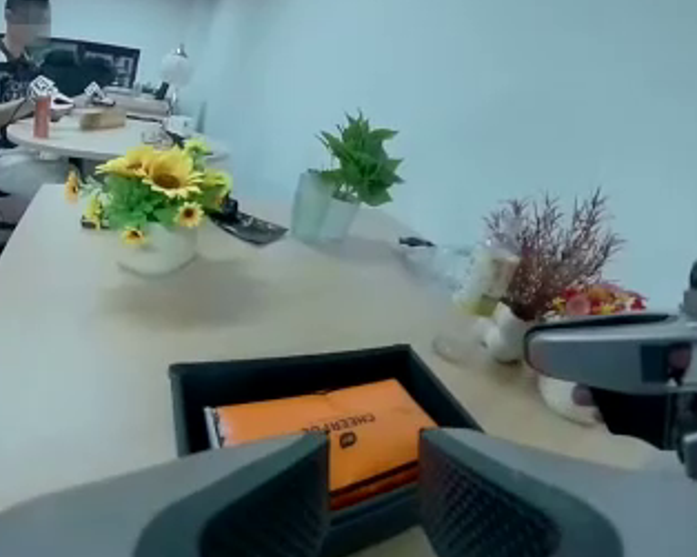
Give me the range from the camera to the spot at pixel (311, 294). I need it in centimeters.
54 centimeters
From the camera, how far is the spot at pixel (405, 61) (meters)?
1.15 meters
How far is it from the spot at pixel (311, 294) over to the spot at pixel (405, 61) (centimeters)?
110 centimeters
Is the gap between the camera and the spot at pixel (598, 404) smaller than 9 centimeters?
nope
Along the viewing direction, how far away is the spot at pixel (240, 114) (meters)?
2.55 meters
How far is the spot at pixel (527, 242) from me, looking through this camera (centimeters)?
42 centimeters
